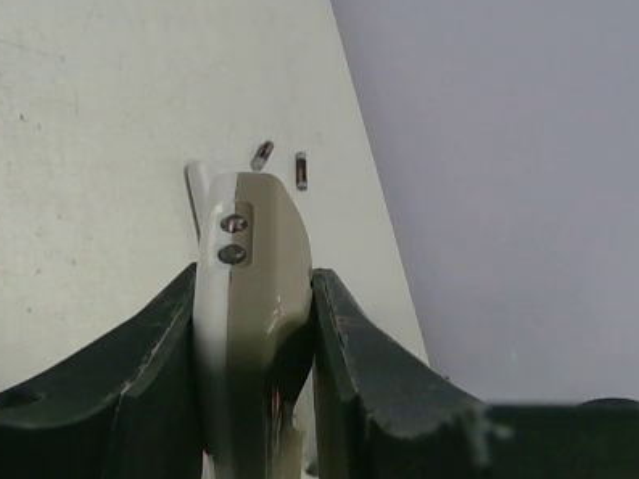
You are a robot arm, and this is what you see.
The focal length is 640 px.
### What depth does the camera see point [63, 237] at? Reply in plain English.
Relative to the camera, point [63, 237] sits at a depth of 0.320 m.

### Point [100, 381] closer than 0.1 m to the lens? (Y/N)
Y

